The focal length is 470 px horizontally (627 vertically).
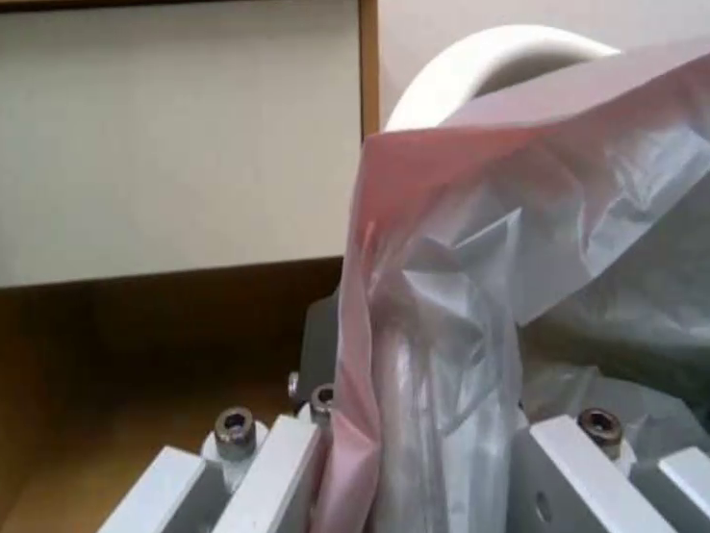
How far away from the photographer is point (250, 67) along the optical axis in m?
0.33

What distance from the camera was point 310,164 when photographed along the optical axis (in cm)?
35.4

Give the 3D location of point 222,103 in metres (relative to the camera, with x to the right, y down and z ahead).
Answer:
(-0.093, -0.086, 0.331)

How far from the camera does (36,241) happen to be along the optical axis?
1.127ft

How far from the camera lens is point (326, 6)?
1.056 ft

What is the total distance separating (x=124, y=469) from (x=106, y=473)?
19 mm

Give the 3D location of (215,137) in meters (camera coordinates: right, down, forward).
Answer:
(-0.101, -0.070, 0.338)

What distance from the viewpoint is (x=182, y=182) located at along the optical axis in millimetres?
344

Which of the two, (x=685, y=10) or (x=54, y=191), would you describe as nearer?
(x=54, y=191)

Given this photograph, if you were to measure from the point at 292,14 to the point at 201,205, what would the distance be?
0.12 meters

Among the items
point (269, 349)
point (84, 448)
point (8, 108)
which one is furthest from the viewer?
point (269, 349)

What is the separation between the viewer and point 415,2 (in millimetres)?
636

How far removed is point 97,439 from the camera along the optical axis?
1.772ft

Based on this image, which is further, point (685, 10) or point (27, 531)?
point (685, 10)

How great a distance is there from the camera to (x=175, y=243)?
1.176 ft

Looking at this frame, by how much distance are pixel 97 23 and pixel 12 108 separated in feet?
0.25

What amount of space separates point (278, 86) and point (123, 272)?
16.2cm

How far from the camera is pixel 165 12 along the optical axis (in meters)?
0.31

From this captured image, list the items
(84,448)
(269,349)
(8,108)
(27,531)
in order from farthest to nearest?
1. (269,349)
2. (84,448)
3. (27,531)
4. (8,108)

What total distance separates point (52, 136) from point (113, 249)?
0.234ft

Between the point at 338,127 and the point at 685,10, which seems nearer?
the point at 338,127

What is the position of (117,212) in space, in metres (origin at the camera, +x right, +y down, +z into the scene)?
(-0.176, -0.030, 0.344)

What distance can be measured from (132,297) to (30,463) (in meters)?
0.21
